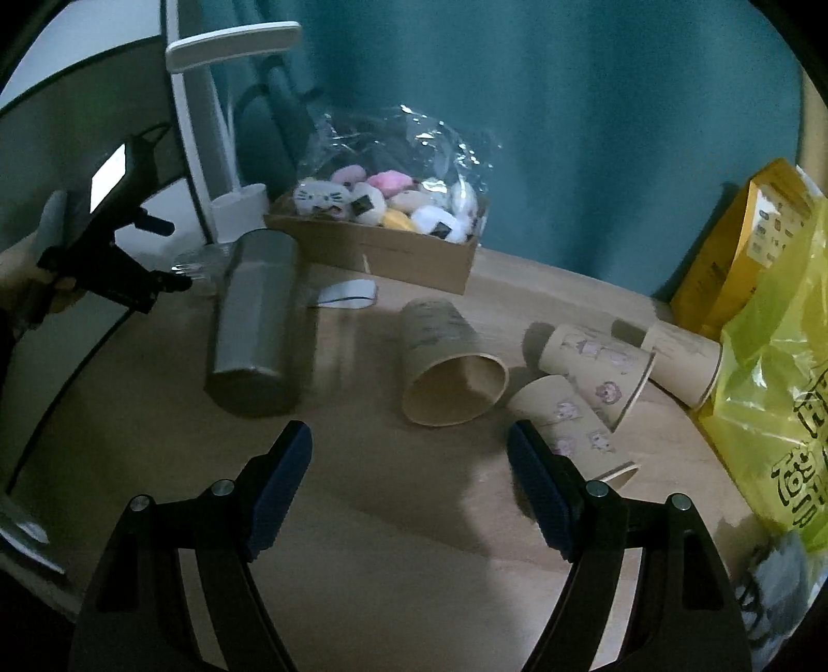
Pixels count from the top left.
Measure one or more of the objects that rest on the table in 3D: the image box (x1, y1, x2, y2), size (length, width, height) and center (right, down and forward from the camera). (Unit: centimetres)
paper cup: [401, 299, 509, 426]; [7.1, 7.1, 6.7]; [2.7, 1.6, 22.6] cm

